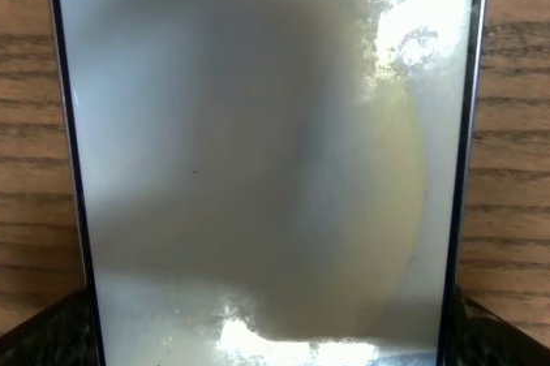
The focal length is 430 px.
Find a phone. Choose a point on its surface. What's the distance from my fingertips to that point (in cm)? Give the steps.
Where the fingertips would meet: at (273, 314), depth ≈ 9.5 cm
Phone: at (269, 47), depth ≈ 7.5 cm
Forward = object depth - fingertip depth = 7.5 - 9.5 = -2.0 cm
Right of the fingertips ≈ -0.1 cm
Down from the fingertips ≈ -5.5 cm
Straight-line distance = √(forward² + right² + down²) = √((-2.0)² + (-0.1)² + (-5.5)²) = 5.9 cm
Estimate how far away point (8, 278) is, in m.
0.097
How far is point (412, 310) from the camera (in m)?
0.086
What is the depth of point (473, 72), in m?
0.080
